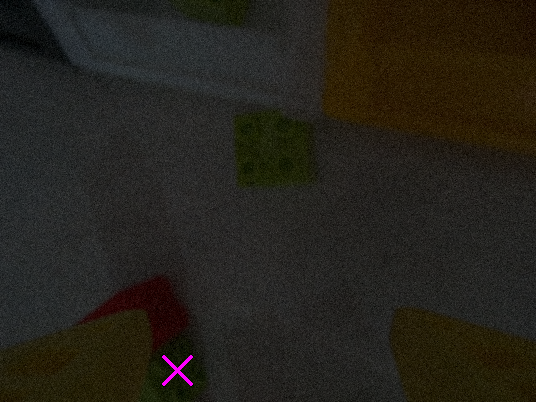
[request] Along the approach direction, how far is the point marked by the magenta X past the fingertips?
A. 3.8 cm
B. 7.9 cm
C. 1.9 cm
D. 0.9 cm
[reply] A
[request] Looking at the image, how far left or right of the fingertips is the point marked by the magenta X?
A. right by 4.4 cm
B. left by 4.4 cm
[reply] B
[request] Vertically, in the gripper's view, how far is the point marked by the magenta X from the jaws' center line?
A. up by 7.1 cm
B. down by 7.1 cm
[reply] B
